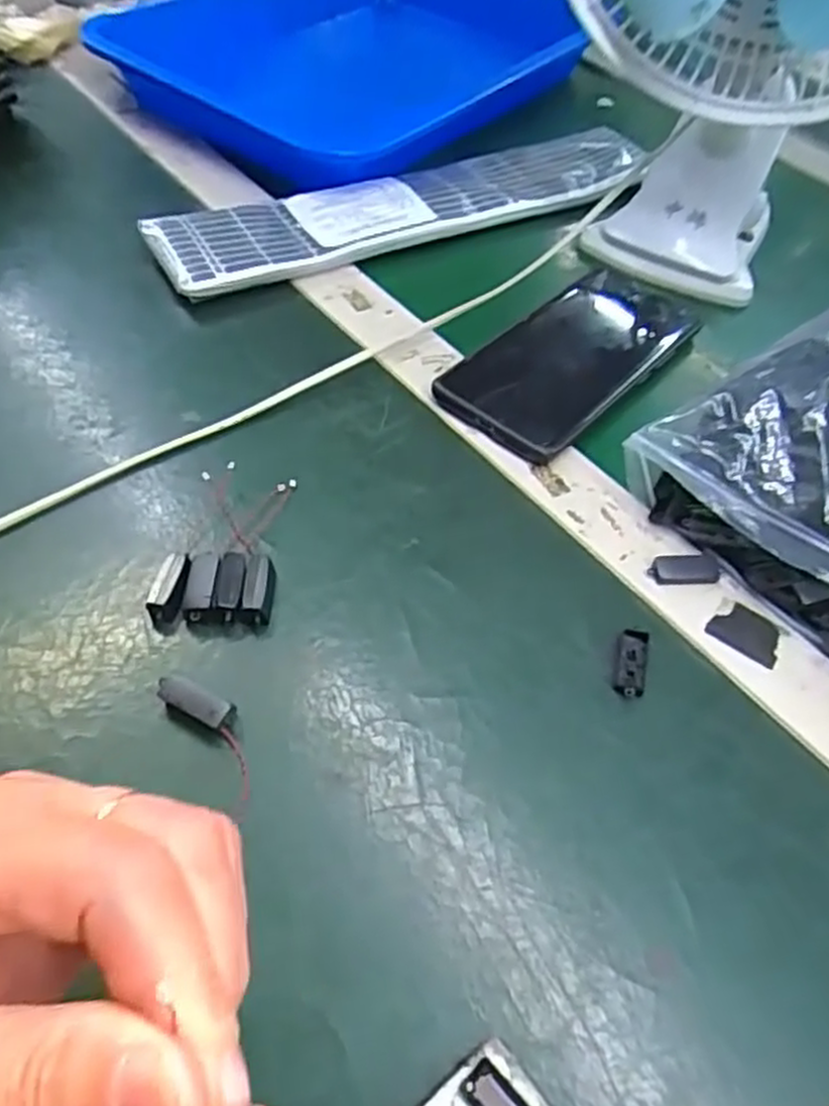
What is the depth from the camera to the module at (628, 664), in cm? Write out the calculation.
Edge pixels: (634, 629), (625, 698)
Actual size across the line of sight ≈ 2.8 cm
Size in the image = √((634 - 625)² + (698 - 629)²) = 70 px
Focal length ≈ 780 px
Distance = focal length · actual size / size in the image = 780 · 2.8 / 70 = 31.2 cm
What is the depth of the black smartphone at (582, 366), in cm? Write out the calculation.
Edge pixels: (473, 428), (646, 288)
Actual size across the line of sight ≈ 12.6 cm
Size in the image = √((646 - 473)² + (428 - 288)²) = 223 px
Distance = focal length · actual size / size in the image = 780 · 12.6 / 223 = 44.1 cm
